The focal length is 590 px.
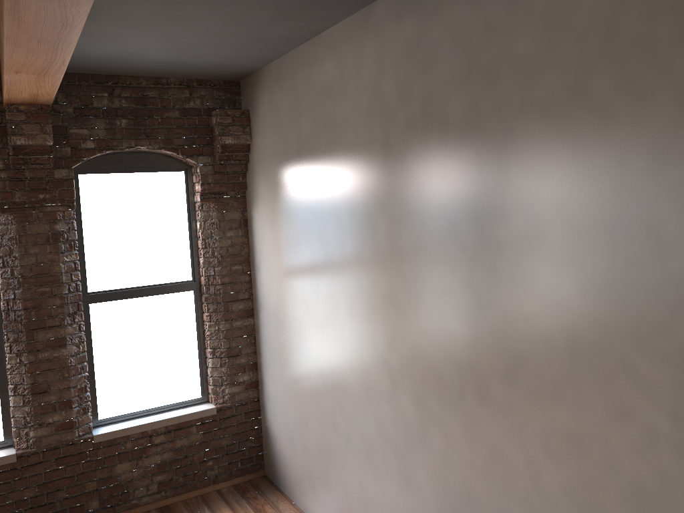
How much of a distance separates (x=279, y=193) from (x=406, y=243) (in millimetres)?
1611

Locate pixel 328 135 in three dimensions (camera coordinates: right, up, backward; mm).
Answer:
(-82, 588, -3707)

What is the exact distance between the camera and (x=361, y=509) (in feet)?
12.2

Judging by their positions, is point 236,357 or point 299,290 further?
point 236,357

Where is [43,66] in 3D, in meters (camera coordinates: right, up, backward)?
(-1.54, 0.84, -3.05)

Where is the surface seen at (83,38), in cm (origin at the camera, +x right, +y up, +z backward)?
(-153, 113, -350)

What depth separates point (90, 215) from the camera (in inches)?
182

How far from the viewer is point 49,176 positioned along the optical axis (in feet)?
13.8

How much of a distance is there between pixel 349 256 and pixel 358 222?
243mm

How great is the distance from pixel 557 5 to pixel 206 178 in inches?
130

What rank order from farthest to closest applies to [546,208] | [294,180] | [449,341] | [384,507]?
[294,180], [384,507], [449,341], [546,208]

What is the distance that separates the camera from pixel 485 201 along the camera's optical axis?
2550 millimetres

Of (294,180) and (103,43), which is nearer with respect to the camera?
(103,43)

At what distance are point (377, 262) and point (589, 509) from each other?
1591 millimetres

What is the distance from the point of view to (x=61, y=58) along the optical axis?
9.57 ft

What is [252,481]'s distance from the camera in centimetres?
503

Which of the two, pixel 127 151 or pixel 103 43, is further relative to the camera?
pixel 127 151

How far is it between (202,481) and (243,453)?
0.39m

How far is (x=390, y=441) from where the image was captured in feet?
11.0

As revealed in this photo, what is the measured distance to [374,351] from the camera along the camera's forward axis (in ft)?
11.3

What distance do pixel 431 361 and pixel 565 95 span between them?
145 centimetres

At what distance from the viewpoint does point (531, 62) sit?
2.28 metres

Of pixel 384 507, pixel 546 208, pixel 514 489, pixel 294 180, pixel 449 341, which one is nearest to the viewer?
pixel 546 208
